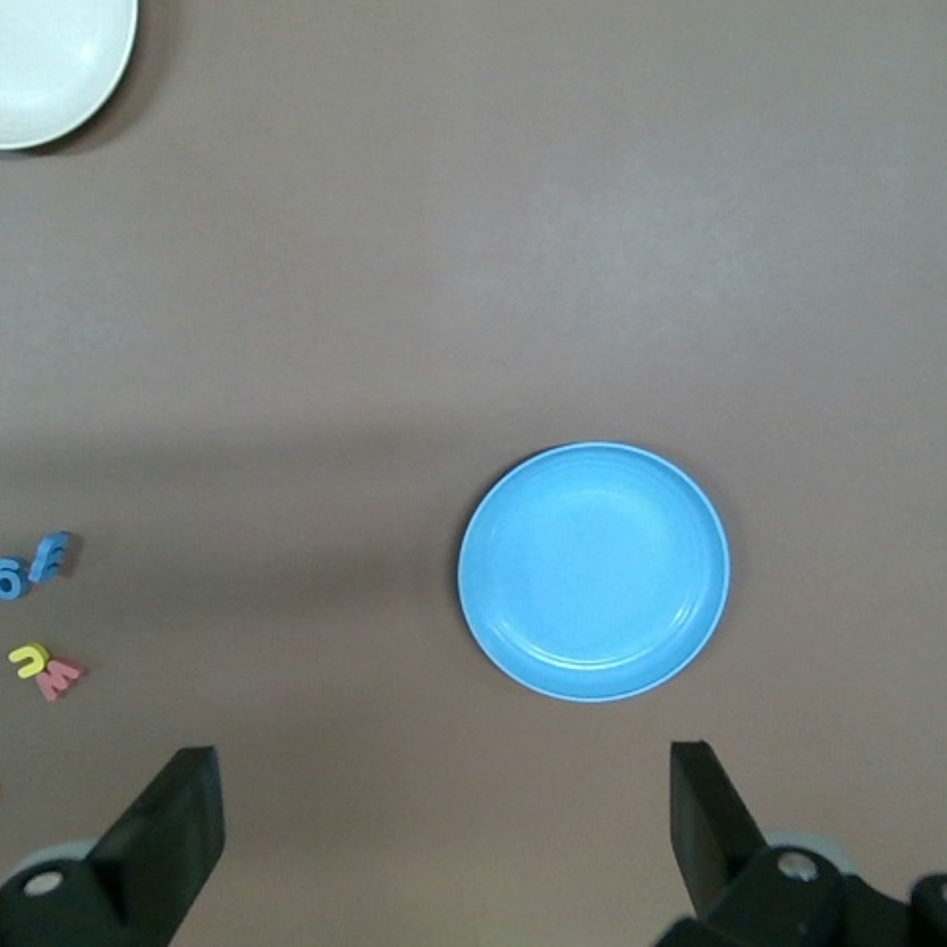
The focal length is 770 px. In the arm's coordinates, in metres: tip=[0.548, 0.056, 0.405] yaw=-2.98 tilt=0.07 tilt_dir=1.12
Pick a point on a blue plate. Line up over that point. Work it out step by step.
Blue plate: pixel (596, 553)
Going straight down, the gripper lands at: (500, 461)
Gap right in the picture ≈ 0.071 m
Gap up in the picture ≈ -0.070 m
Picture right, in the arm's axes = (cos(yaw), sin(yaw)) = (cos(-2.98), sin(-2.98)) = (-0.987, -0.161)
Picture up, in the arm's axes = (-sin(yaw), cos(yaw)) = (0.161, -0.987)
Move = gap right × picture right + gap up × picture up = 0.071 × (-0.987, -0.161) + (-0.070) × (0.161, -0.987) = (-0.081, 0.058) m
New position = tip + move = (0.548, 0.056) + (-0.081, 0.058) = (0.467, 0.114) m
Length of the move = √((-0.081)² + 0.058²) = 0.100 m
Lined up before the move (within 0.02 m)? 0.100 ≥ 0.02, so no
